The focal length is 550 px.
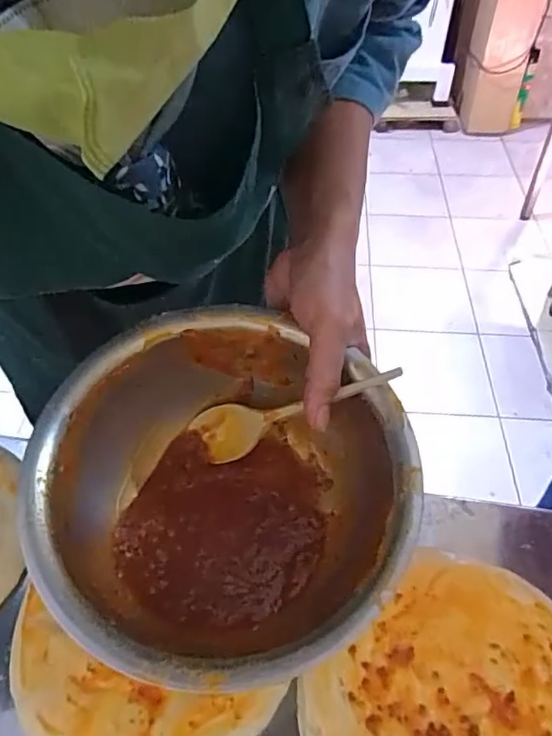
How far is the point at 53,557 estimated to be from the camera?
0.847ft

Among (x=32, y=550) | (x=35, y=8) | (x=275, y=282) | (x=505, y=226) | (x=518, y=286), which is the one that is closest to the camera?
(x=35, y=8)

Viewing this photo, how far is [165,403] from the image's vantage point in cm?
36.9

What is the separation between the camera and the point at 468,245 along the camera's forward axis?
1954mm

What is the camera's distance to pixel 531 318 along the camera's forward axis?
1.67 meters

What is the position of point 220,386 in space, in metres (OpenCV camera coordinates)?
(-0.037, 0.013, 0.368)

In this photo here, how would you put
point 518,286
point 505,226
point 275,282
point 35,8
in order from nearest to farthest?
point 35,8
point 275,282
point 518,286
point 505,226

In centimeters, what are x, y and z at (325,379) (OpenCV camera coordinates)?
(2.7, 0.7, 30.0)

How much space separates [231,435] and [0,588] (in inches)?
9.00

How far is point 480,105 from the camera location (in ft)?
8.00

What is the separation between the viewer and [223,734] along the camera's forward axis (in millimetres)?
353

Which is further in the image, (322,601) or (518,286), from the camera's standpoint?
(518,286)

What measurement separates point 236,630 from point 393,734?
145 millimetres

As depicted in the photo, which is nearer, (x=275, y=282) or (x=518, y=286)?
(x=275, y=282)

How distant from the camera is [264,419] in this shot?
1.123 feet

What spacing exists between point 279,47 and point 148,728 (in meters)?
0.39

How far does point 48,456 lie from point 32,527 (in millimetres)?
36

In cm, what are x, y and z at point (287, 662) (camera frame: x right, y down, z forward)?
(0.5, 12.8, 24.0)

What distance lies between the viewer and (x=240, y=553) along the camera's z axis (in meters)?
0.33

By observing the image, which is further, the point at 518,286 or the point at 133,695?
the point at 518,286

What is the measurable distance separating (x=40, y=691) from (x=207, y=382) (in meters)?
0.23

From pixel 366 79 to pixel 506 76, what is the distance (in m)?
2.42

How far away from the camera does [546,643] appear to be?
0.38 metres
